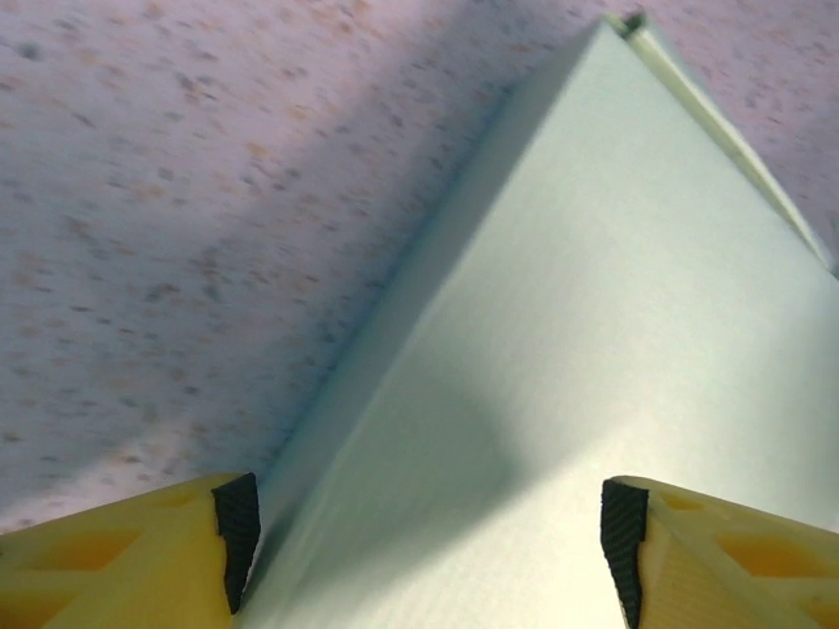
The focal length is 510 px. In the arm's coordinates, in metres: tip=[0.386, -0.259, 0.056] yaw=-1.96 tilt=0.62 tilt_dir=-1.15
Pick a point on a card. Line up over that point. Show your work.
Card: pixel (591, 329)
Spot straight below the gripper: (418, 494)
Offset right in the picture ~ 0.039 m
Offset up in the picture ~ 0.030 m
Picture right, in the arm's axes = (cos(yaw), sin(yaw)) = (cos(-1.96), sin(-1.96)) = (-0.379, -0.925)
Picture up, in the arm's axes = (-sin(yaw), cos(yaw)) = (0.925, -0.379)
Move = offset right * picture right + offset up * picture up = 0.039 * (-0.379, -0.925) + 0.030 * (0.925, -0.379) = (0.013, -0.047) m
New position = tip + move = (0.386, -0.259) + (0.013, -0.047) = (0.399, -0.306) m
Length of the move = sqrt(0.013**2 + (-0.047)**2) = 0.049 m
Lined up before the move (within 0.02 m)? 0.049 >= 0.02, so no
